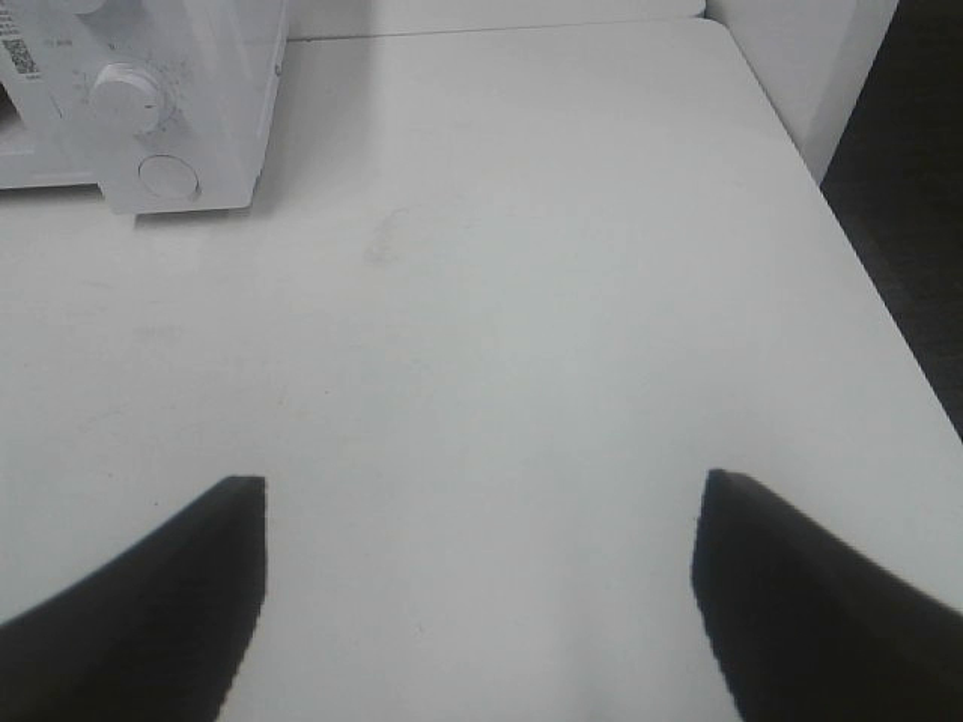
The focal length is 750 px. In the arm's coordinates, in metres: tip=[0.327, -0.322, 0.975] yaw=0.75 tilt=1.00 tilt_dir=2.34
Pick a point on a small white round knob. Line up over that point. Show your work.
Small white round knob: pixel (128, 101)
Going straight down, the gripper lands: below the picture
Error right in the picture ≈ -0.196 m
Error up in the picture ≈ 0.312 m
Picture right, in the arm's axes = (cos(yaw), sin(yaw)) = (cos(0.75), sin(0.75)) = (0.732, 0.682)
Picture up, in the arm's axes = (-sin(yaw), cos(yaw)) = (-0.682, 0.732)
Move = error right * picture right + error up * picture up = -0.196 * (0.732, 0.682) + 0.312 * (-0.682, 0.732) = (-0.356, 0.095) m
Target = tip + move = (0.327, -0.322) + (-0.356, 0.095) = (-0.029, -0.227) m
Distance to move = sqrt((-0.356)^2 + 0.095^2) = 0.368 m
Lined up to begin with (within 0.02 m)? 0.368 >= 0.02, so no
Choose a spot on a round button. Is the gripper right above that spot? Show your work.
Round button: pixel (169, 176)
Going straight down, the gripper lands: below the picture
Error right in the picture ≈ -0.198 m
Error up in the picture ≈ 0.324 m
Picture right, in the arm's axes = (cos(yaw), sin(yaw)) = (cos(0.75), sin(0.75)) = (0.732, 0.682)
Picture up, in the arm's axes = (-sin(yaw), cos(yaw)) = (-0.682, 0.732)
Move = error right * picture right + error up * picture up = -0.198 * (0.732, 0.682) + 0.324 * (-0.682, 0.732) = (-0.366, 0.102) m
Target = tip + move = (0.327, -0.322) + (-0.366, 0.102) = (-0.039, -0.220) m
Distance to move = sqrt((-0.366)^2 + 0.102^2) = 0.380 m
Lined up (within 0.02 m)? 0.380 >= 0.02, so no
